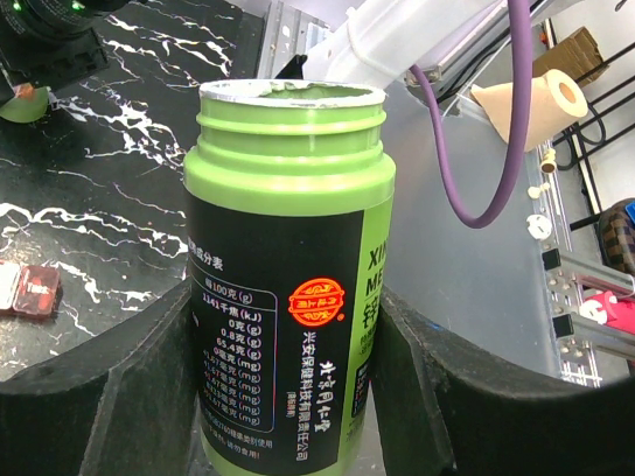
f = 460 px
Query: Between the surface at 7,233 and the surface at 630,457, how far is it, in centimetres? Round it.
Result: Approximately 45 cm.
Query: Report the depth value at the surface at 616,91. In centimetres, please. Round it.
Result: Approximately 241 cm.
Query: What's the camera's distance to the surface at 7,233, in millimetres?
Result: Approximately 381 mm.
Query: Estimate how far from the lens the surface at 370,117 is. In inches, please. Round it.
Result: Approximately 4 in.
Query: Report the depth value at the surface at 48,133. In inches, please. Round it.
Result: Approximately 17 in.
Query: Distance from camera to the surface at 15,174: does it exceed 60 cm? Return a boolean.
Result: False
